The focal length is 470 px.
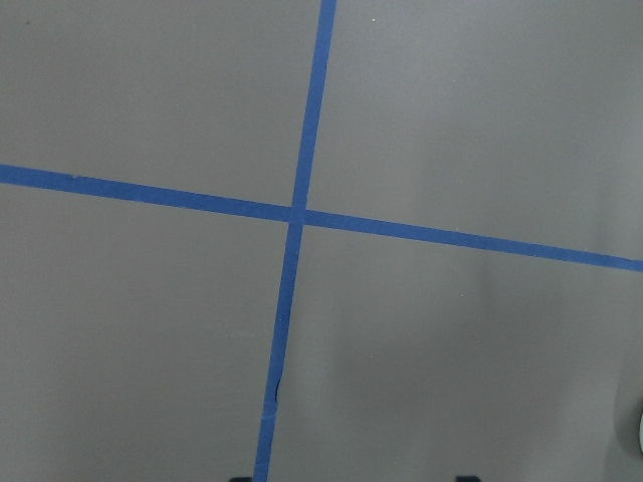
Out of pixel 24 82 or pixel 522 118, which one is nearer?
pixel 24 82

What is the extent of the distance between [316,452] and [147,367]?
133mm

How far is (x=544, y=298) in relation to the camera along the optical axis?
0.38m

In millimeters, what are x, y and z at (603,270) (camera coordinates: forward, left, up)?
(398, -241, -24)

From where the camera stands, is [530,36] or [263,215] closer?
[263,215]

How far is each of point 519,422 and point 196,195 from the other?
31.5 centimetres

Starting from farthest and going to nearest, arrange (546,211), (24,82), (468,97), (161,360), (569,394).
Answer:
(569,394) > (546,211) > (468,97) > (161,360) > (24,82)

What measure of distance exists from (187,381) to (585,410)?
0.34 meters

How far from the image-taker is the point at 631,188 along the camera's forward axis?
15.73 inches

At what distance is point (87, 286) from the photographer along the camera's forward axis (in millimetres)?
273

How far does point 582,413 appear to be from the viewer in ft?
1.33

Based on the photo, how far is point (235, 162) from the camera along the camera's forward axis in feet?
0.96

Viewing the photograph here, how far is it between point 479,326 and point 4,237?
1.063 feet

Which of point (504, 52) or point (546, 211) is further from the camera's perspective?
point (546, 211)

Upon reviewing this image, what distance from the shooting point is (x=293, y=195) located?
30.6 cm

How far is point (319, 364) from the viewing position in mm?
323

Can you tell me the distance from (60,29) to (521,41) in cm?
31.1

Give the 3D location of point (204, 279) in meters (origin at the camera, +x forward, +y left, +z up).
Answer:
(0.293, 0.074, -0.023)

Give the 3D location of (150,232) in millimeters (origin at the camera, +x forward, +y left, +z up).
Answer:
(281, 103, 6)

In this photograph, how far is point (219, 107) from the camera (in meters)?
0.29

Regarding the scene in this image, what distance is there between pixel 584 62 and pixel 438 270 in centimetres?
20.7

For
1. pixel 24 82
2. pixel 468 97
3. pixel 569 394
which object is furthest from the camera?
pixel 569 394

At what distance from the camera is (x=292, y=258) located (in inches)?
12.21
